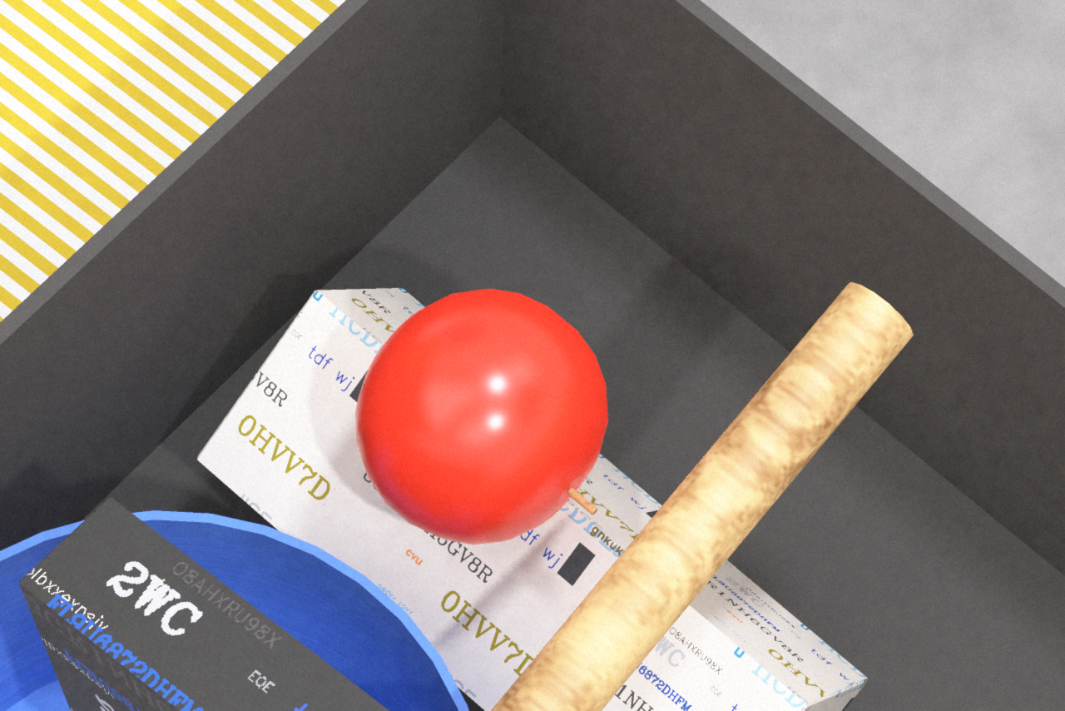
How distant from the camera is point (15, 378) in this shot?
3.642 feet

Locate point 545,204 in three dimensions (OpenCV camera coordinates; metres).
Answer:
(0.005, -0.054, 1.294)

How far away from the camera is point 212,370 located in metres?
1.245

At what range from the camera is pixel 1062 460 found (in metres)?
1.176

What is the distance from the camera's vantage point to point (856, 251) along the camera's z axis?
117.5cm

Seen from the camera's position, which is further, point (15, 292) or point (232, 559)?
point (15, 292)

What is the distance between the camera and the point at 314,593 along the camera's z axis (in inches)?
44.99

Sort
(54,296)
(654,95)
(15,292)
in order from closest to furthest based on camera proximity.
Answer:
1. (54,296)
2. (654,95)
3. (15,292)

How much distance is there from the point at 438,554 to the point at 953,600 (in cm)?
19.1

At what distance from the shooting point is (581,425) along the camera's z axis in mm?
1088

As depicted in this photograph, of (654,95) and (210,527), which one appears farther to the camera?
(654,95)

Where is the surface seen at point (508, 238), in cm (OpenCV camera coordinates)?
(-0.8, -4.1, 128.8)

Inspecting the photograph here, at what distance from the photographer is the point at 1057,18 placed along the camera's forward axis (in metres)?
2.392

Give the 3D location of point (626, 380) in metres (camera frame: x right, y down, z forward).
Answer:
(0.033, 0.009, 1.267)

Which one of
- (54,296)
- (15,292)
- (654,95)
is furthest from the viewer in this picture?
(15,292)

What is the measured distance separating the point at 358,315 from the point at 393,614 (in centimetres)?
11.3

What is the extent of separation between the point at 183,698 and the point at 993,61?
4.752 ft

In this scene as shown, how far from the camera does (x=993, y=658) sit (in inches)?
48.36

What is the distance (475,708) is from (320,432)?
11.5cm

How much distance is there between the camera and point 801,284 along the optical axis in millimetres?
1224

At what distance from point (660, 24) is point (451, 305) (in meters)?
0.128

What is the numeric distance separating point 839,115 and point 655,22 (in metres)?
0.074

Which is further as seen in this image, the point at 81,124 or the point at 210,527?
the point at 81,124
